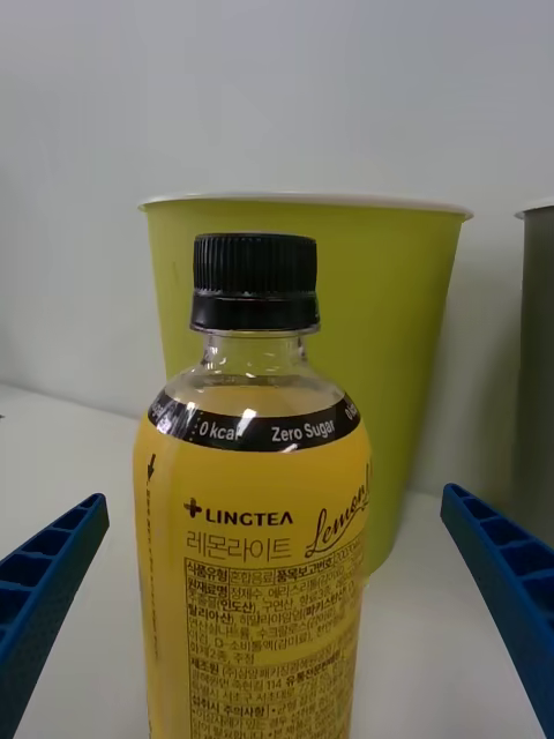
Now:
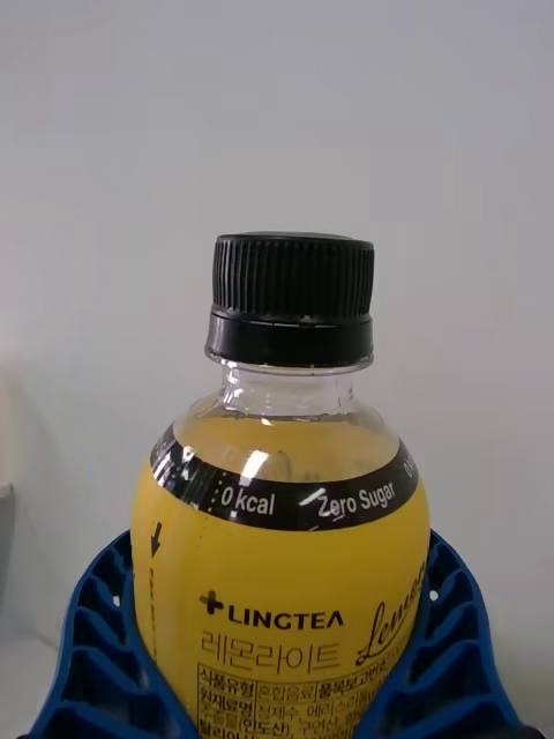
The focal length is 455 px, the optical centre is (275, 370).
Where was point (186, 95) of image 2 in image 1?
out of view
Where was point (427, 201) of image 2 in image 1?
out of view
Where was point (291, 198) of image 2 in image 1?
out of view
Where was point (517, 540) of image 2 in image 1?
[499, 127]
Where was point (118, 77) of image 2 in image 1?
out of view
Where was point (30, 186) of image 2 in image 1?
out of view
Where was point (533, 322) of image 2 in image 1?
out of view
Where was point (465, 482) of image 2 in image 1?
[459, 70]
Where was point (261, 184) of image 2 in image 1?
out of view
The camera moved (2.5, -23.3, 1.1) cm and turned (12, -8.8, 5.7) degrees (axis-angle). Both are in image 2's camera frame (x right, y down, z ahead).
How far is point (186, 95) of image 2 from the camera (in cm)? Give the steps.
In image 1: out of view, so can't triangulate
Depth ≈ 42.7 cm
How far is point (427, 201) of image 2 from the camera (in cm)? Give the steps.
In image 1: out of view, so can't triangulate
Depth ≈ 31.2 cm
